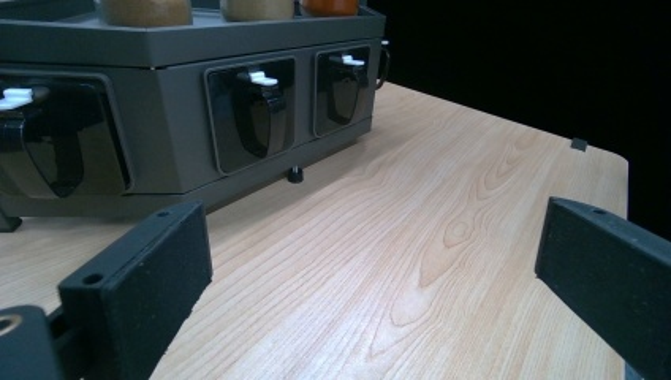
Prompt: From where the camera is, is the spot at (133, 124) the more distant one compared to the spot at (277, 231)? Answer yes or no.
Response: No.

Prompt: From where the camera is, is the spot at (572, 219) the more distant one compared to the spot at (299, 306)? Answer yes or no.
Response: No.

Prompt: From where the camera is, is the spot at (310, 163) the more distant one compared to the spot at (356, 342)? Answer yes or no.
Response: Yes.

